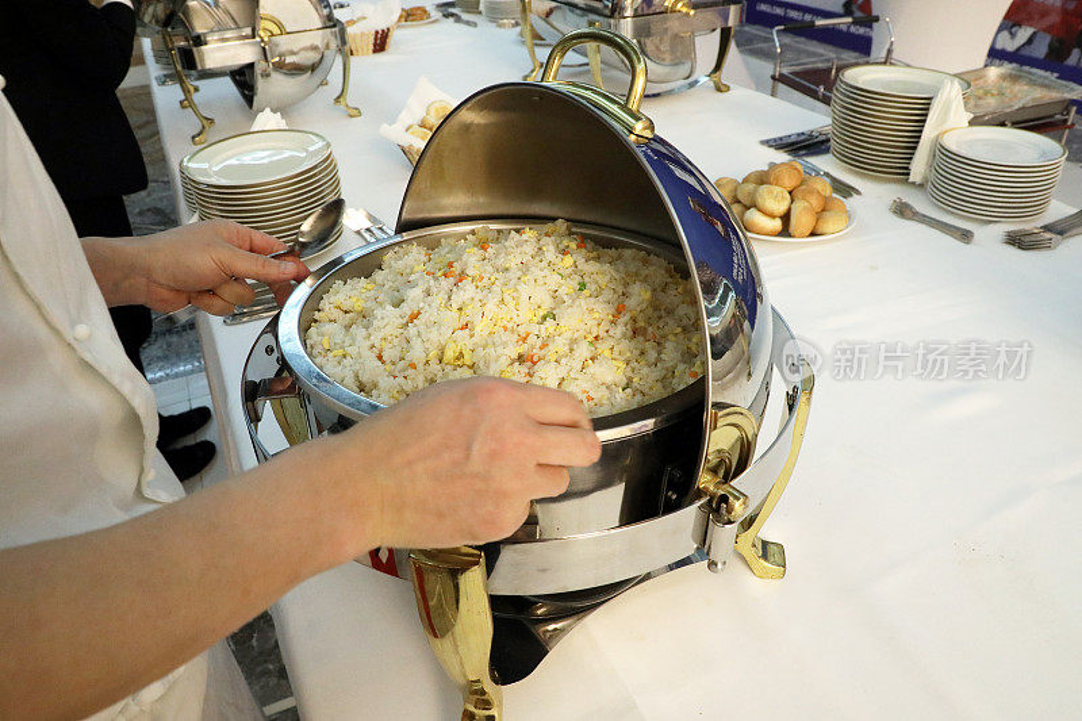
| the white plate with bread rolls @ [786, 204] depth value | 1.28 m |
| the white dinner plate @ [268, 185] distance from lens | 1.26 m |
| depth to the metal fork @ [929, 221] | 1.32 m |
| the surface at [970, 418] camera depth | 0.98 m |
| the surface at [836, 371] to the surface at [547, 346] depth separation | 0.25 m |
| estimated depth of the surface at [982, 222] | 1.32 m |
